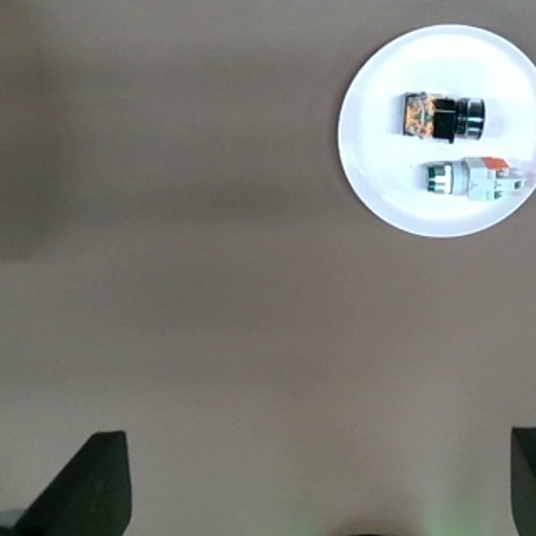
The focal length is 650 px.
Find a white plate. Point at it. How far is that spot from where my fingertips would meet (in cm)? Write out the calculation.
Where the fingertips would meet: at (319, 441), depth ≈ 16.4 cm
White plate: at (449, 59), depth ≈ 54.3 cm
Forward = object depth − fingertip depth = 54.3 − 16.4 = 37.9 cm
Right of the fingertips ≈ 8.4 cm
Down from the fingertips ≈ -18.2 cm
Distance = √(forward² + right² + down²) = √(37.9² + 8.4² + (-18.2)²) = 42.9 cm
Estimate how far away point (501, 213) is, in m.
0.58
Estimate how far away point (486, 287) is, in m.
0.62
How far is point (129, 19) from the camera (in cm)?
53.8
